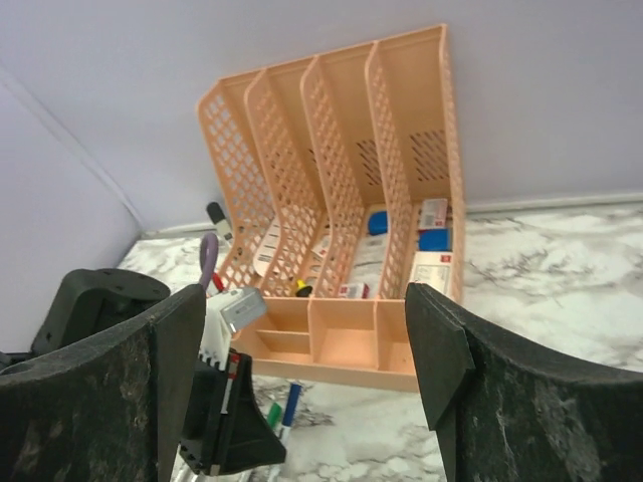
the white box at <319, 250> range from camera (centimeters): 63.0
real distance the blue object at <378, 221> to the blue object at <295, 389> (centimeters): 29.2
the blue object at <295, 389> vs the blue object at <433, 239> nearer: blue object at <295, 389>
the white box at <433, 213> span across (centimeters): 3.9
